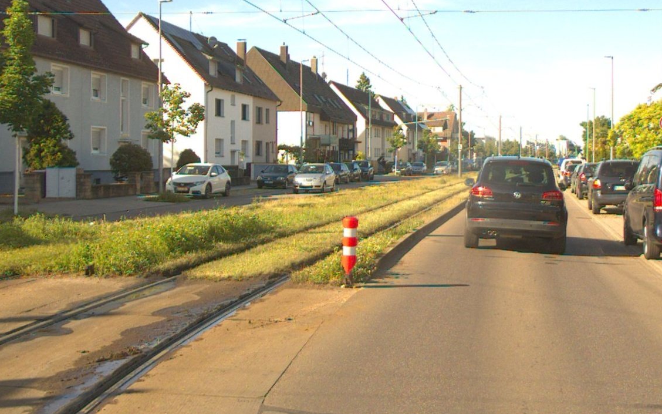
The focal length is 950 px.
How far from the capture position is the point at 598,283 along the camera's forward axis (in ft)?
41.9

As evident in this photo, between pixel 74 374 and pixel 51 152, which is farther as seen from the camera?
pixel 51 152

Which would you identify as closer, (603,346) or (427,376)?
(427,376)

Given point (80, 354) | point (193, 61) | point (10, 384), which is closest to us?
point (10, 384)

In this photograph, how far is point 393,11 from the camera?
28.5 meters

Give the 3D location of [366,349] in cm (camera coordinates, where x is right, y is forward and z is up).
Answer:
(29, 787, -112)

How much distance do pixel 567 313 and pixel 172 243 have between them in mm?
6327

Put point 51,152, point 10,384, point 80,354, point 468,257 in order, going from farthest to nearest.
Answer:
point 51,152, point 468,257, point 80,354, point 10,384

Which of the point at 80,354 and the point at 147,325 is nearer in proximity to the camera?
the point at 80,354

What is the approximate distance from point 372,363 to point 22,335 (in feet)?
10.3

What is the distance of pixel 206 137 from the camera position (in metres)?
68.6

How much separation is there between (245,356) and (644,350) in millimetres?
3493

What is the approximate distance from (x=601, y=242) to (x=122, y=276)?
38.0 feet

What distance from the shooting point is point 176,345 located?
7882mm

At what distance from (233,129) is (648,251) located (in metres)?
60.4

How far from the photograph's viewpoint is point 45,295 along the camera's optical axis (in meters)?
10.7

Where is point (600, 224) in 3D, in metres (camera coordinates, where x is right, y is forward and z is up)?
(7.42, 25.95, -0.46)

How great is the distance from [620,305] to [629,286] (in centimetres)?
197

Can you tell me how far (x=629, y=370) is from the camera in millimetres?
7390

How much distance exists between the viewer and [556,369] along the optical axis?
7274mm

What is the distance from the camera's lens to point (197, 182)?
40.2 metres

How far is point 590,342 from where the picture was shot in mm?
8545

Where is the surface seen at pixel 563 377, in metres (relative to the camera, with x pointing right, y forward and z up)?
(1.73, 7.06, -1.20)
